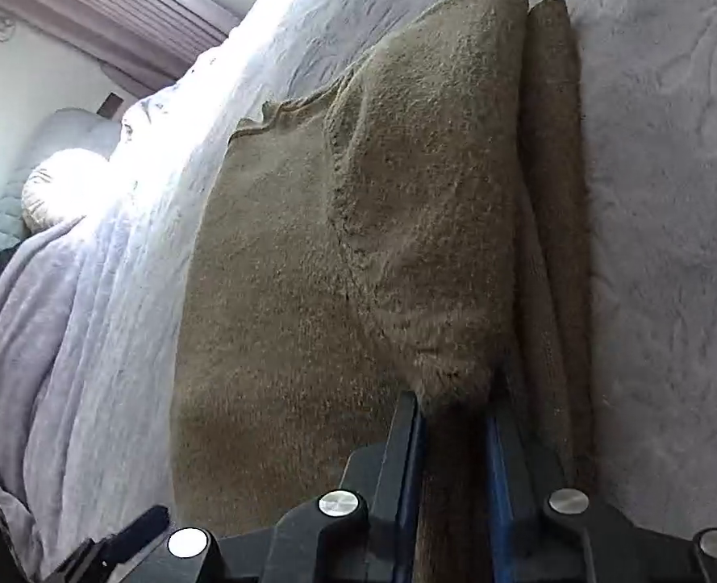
[request] Tell me how far it is between the point at (257, 476) and the point at (519, 498). (in meters) Roughly is fine. Digits only.
[reply] 0.10
[request] Find the distance between the sweater near (433, 185) and the camera. (in meters) Roughly is fine. Digits only.
[reply] 0.13
